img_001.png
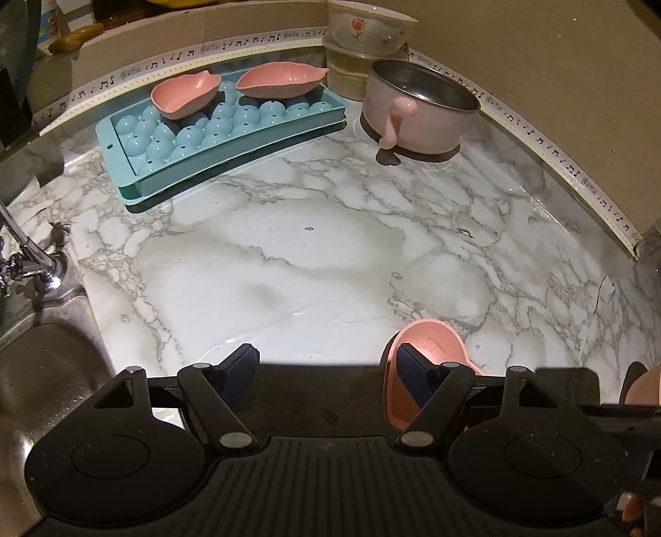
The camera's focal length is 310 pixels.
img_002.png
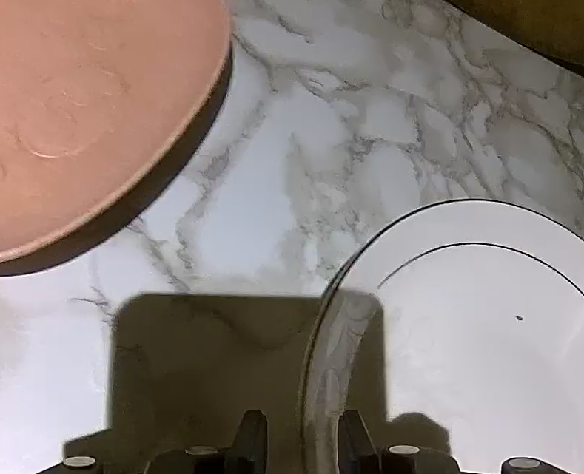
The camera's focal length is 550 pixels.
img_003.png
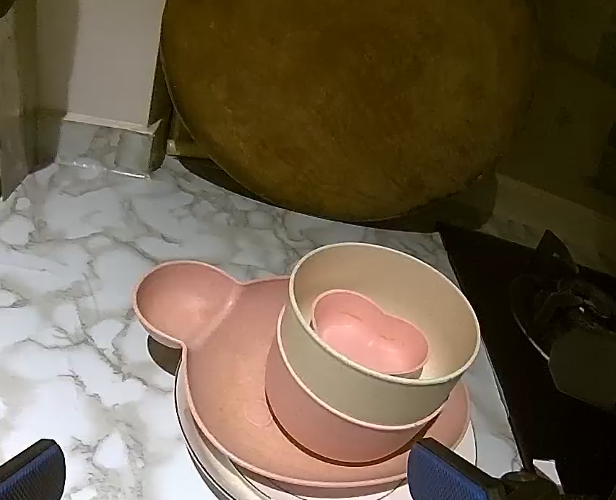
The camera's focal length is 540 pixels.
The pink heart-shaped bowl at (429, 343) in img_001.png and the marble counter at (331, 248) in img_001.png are 9 centimetres apart.
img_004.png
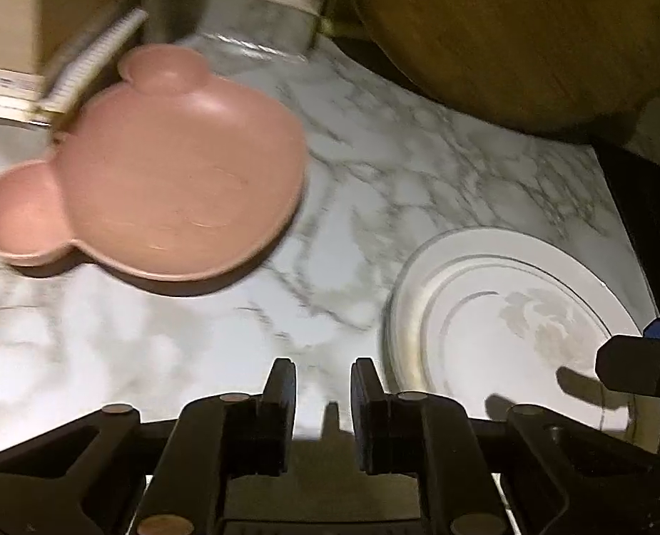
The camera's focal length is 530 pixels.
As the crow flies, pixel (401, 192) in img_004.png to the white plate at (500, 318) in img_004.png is 13 centimetres.
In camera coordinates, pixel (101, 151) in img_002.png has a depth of 21 centimetres.
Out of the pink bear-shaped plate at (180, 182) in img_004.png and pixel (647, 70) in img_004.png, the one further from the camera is pixel (647, 70) in img_004.png.
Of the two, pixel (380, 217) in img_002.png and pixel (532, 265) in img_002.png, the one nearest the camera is pixel (532, 265) in img_002.png.
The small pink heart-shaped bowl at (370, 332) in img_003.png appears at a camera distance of 33 centimetres.
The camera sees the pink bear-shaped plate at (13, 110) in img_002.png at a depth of 21 centimetres.
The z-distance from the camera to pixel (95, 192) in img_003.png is 52 centimetres.
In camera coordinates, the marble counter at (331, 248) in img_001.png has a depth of 22 centimetres.
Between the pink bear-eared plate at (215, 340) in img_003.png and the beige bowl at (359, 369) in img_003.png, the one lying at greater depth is the pink bear-eared plate.
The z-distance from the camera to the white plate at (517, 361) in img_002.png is 21 centimetres.
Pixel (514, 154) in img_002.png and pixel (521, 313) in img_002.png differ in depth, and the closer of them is pixel (521, 313) in img_002.png.
